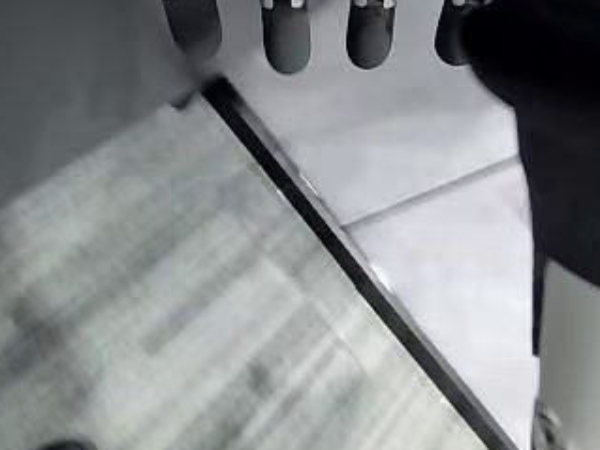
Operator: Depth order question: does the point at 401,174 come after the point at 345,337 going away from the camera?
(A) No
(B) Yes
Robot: A
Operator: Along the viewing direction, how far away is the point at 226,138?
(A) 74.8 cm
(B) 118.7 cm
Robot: A
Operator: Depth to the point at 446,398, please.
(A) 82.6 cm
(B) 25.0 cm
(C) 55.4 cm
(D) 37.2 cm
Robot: A
